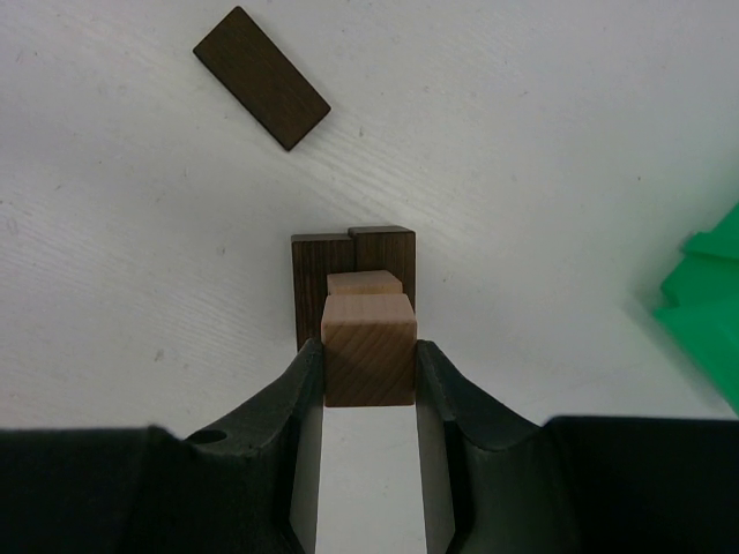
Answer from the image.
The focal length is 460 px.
<question>Determine whether the spot at x=699, y=217 is positioned at a distance of less than 0.1 m from the camera. Write 1 for yes and 0 for no.</question>
<answer>0</answer>
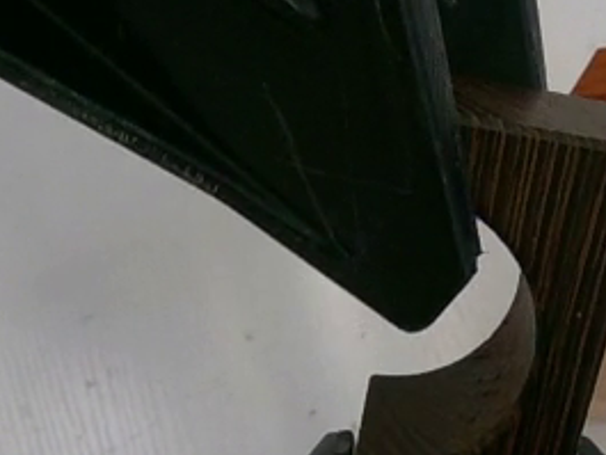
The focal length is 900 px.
<question>Determine whether the spot at x=305, y=257 is positioned at a distance of less than 0.14 m from the camera. Write 1 for yes and 0 for no.</question>
<answer>1</answer>
